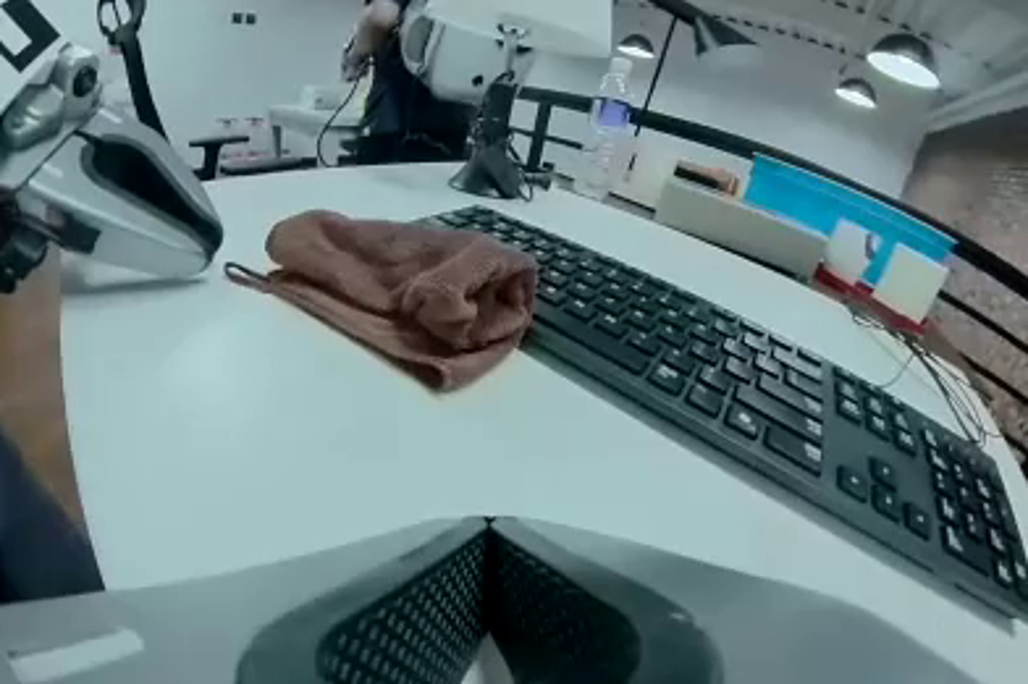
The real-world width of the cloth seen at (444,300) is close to 67 mm.
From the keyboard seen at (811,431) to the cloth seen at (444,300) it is 178 mm.
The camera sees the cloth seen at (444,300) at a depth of 169 mm.
